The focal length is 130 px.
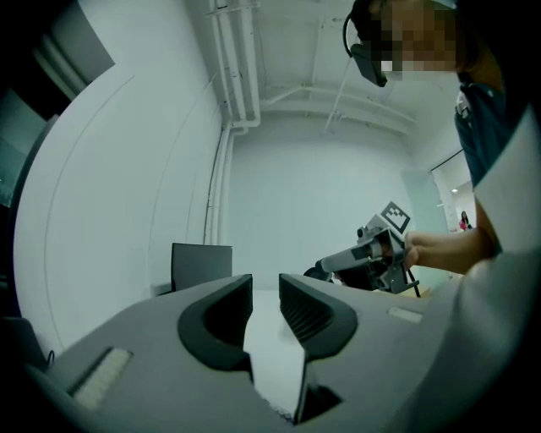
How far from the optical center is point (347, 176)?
1.662 m

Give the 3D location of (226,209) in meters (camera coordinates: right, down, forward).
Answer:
(-0.453, -0.059, 1.331)

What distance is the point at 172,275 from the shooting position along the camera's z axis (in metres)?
0.352

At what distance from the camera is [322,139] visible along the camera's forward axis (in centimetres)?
184.2

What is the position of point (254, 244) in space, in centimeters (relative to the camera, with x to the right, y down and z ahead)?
(-16.8, 33.6, 139.2)

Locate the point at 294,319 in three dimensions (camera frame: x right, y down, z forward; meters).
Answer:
(0.021, 0.088, 0.088)

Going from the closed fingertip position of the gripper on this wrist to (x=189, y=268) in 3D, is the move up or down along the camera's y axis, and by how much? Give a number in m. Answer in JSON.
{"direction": "down", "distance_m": 0.166}

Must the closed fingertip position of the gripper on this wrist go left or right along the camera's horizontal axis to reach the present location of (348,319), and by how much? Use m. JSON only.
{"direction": "right", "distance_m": 0.029}

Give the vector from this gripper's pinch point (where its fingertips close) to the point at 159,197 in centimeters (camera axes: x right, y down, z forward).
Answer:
(-57.4, -14.3, 42.6)

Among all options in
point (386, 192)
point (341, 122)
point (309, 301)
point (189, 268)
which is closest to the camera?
point (309, 301)

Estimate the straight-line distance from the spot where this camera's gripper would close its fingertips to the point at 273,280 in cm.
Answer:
136.5

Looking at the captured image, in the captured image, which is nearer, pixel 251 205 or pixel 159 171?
pixel 159 171

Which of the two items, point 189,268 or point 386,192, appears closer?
point 189,268

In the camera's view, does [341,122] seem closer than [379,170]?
No

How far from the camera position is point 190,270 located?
1.488 feet

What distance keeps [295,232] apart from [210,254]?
3.321 feet

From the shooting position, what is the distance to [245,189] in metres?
1.561

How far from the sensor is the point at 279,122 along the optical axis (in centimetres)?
193.9

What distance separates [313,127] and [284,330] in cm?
266.6

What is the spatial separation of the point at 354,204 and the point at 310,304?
1881mm

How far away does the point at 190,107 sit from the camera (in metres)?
0.697

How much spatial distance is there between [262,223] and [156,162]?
113.8cm

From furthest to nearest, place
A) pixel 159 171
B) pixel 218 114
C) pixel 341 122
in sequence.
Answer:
pixel 341 122 → pixel 218 114 → pixel 159 171

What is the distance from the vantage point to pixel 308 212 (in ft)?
4.925

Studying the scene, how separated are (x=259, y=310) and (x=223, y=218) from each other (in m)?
0.893

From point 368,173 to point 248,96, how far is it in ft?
6.971

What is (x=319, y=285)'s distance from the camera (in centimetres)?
8.3
